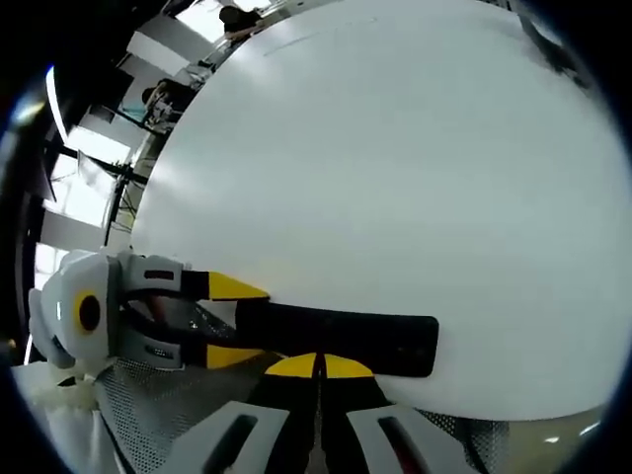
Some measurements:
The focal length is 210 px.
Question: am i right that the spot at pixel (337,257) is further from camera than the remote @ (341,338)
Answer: yes

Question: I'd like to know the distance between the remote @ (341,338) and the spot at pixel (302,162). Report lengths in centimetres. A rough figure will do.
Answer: 16 centimetres

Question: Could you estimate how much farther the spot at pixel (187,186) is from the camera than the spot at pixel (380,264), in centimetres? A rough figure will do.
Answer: 18 centimetres

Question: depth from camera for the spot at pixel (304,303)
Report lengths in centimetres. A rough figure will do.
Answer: 15 centimetres

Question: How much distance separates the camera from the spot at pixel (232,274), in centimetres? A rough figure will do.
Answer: 20 centimetres

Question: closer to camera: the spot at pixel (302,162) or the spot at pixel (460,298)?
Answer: the spot at pixel (460,298)

